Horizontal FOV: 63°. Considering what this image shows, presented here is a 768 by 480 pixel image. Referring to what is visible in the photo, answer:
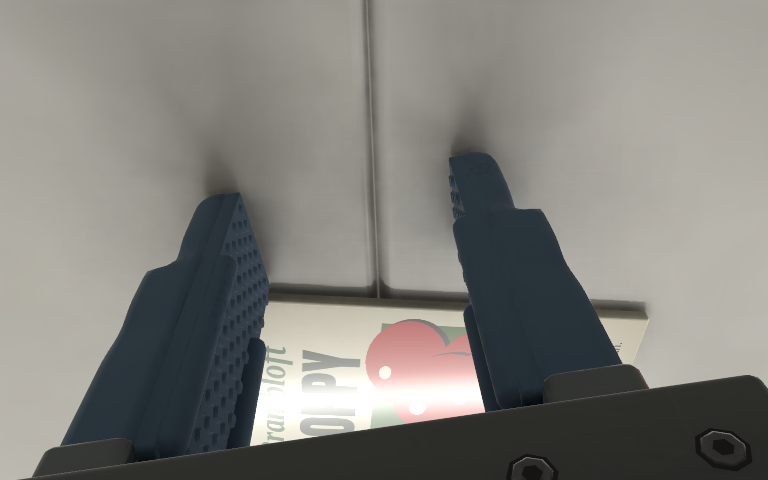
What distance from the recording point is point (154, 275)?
120 millimetres

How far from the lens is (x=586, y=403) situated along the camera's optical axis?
0.065 metres

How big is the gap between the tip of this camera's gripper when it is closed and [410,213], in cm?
1.4

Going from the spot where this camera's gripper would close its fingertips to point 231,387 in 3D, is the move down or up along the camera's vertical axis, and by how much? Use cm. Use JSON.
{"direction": "down", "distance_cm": 3.2}

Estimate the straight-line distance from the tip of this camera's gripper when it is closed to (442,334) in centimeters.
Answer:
4.1

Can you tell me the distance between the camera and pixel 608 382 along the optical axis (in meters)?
0.078

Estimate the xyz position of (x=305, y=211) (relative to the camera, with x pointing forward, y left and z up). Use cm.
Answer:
(15.3, 1.9, 0.7)

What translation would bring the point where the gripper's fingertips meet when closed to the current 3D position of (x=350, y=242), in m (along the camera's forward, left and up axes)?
(0.004, 0.001, -0.005)

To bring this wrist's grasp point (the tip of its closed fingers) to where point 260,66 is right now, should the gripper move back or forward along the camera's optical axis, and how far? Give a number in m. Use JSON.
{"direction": "back", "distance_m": 0.019}

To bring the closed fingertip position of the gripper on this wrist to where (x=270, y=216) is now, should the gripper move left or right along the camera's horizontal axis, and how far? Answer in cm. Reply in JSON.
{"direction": "left", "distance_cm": 2.0}

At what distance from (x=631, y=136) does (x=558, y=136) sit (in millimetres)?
17

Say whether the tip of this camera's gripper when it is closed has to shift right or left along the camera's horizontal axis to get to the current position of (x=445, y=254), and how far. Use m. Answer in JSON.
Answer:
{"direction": "right", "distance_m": 0.023}

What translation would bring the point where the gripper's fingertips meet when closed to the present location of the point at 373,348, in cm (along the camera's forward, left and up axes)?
(1.8, -0.4, -3.3)

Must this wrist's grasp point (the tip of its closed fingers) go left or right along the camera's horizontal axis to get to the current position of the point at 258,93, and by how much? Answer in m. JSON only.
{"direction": "left", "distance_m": 0.020}

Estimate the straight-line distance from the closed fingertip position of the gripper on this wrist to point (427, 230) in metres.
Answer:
0.018

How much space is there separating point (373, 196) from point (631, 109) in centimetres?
6.3

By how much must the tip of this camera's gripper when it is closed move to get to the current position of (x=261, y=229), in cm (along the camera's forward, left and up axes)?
(0.2, 2.3, -0.1)

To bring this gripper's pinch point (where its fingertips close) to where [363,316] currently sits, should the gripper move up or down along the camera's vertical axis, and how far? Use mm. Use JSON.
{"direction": "down", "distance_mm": 24}

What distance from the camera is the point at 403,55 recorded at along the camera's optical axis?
134 millimetres

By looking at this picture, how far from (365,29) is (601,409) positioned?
96mm
